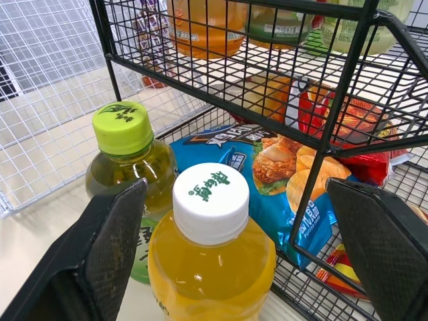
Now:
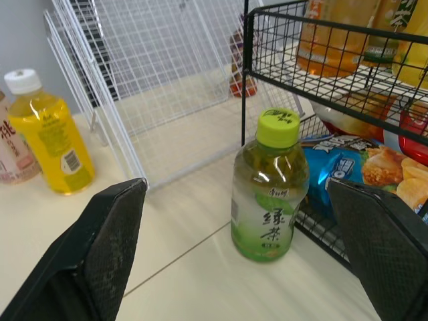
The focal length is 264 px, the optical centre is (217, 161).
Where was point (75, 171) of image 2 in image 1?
out of view
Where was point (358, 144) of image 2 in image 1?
[255, 134]
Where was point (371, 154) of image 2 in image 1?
[266, 145]
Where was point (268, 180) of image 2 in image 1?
hidden
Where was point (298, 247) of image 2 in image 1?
hidden
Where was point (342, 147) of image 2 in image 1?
[237, 139]
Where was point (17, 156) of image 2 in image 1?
out of view
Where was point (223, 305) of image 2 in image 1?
out of view
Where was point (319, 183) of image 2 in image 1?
hidden
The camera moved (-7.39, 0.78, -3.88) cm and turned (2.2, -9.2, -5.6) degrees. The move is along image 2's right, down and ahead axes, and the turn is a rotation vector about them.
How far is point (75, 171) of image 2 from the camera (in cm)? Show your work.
Same point in image 1: out of view, so can't triangulate
Depth by eye: about 34.7 cm
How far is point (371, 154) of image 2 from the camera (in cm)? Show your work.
Same point in image 1: (266, 145)
Lens distortion: small
With the camera's turn undone = (266, 145) rotated by (-2.2, 9.2, 5.6) degrees = (312, 162)
Shift in x = 312 - 371 = -59 px
Pixels from centre = 312 - 217 = 95 px
Depth = (focal length * move right - pixels from centre * move ahead) / shift = (264 * (-7.39) - 95 * (-3.88)) / (-59) = (-1950.96 - (-368.6)) / (-59) = -1582.36 / (-59) = 26.8 cm
